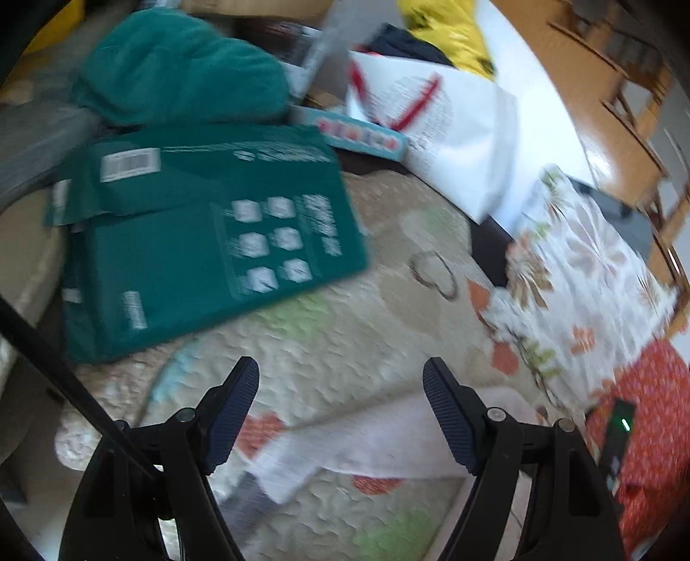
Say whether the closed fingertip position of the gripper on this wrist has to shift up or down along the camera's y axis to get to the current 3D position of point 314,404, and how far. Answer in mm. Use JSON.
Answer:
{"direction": "down", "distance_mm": 66}

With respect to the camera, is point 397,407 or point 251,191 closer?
point 251,191

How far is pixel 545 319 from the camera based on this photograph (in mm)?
401

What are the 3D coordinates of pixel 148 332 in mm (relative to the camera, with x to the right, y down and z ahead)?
(-150, 34, 165)

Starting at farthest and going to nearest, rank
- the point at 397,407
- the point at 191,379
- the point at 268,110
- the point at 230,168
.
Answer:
the point at 268,110 → the point at 397,407 → the point at 230,168 → the point at 191,379

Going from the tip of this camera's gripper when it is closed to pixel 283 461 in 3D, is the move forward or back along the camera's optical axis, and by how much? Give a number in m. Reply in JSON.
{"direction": "forward", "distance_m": 0.044}

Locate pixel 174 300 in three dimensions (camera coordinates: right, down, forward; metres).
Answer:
(-0.133, 0.009, 0.181)

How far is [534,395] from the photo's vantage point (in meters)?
0.38

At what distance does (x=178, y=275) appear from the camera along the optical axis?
0.18m

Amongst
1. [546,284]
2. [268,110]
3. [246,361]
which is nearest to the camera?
[246,361]

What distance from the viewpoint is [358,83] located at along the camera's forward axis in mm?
393

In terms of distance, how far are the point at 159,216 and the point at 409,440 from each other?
12.36 inches

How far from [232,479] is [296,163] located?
12.25 inches

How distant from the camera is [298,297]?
27.8 centimetres

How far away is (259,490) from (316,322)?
17.2 centimetres

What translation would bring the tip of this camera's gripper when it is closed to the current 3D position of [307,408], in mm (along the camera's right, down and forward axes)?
(-29, 68, 82)

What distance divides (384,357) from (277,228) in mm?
179

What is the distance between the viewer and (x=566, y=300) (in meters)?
0.39

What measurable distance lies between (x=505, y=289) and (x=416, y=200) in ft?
0.86

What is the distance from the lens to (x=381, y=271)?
0.37m

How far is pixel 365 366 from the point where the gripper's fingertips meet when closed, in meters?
0.15

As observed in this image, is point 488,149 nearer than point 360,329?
No

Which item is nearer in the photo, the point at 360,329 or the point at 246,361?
the point at 246,361

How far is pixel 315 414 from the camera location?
212 mm

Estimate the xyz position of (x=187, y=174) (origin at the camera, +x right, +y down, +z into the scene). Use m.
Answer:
(-0.140, -0.105, 0.195)

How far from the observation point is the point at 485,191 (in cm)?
49.6

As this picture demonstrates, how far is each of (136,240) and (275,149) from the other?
177mm
